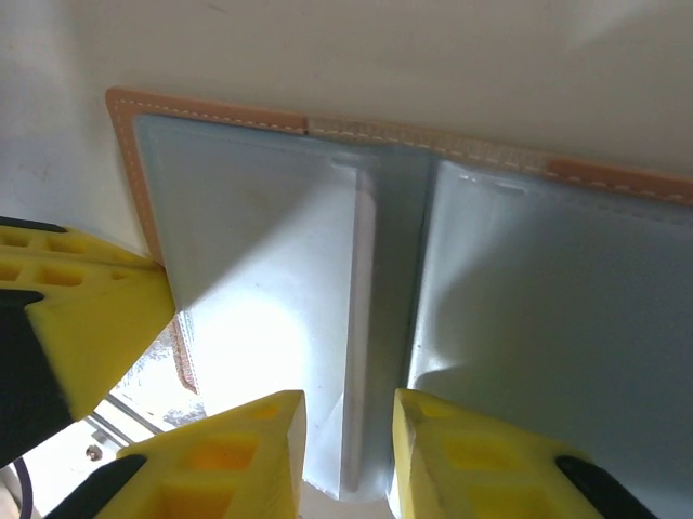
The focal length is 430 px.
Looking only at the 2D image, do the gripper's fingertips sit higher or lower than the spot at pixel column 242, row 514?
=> Higher
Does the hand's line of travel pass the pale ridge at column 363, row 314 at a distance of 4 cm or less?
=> Yes
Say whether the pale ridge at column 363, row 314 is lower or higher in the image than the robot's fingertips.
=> Higher
